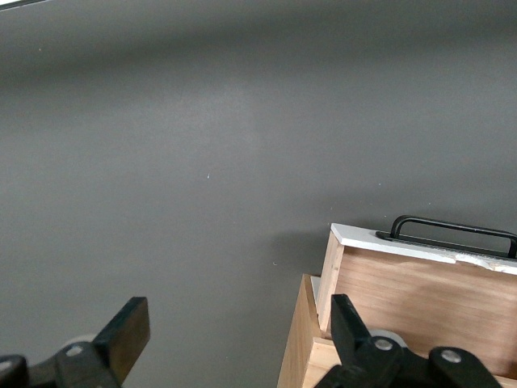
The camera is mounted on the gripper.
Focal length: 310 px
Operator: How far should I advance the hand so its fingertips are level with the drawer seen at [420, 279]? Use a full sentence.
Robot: Projected onto the approach axis, the distance from the fingertips to the drawer seen at [420, 279] comes to 0.280 m.
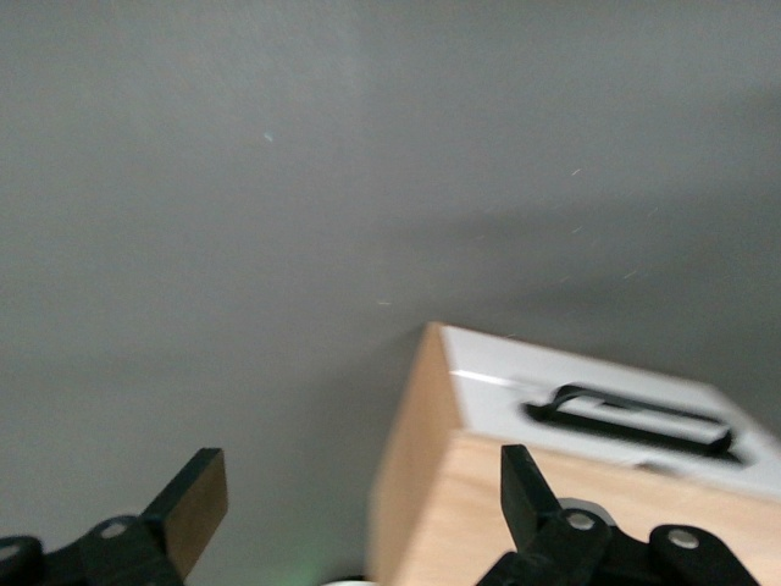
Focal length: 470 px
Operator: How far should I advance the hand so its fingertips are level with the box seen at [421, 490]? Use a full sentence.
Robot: Projected onto the approach axis, the distance from the fingertips to the box seen at [421, 490] comes to 0.206 m.
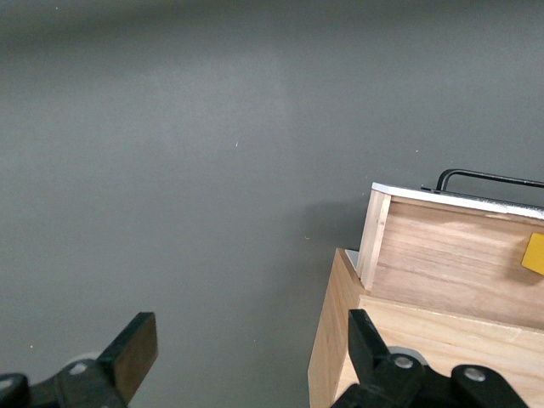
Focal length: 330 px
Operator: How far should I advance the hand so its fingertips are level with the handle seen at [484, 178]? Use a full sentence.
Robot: Projected onto the approach axis, the distance from the fingertips to the handle seen at [484, 178] comes to 0.264 m.
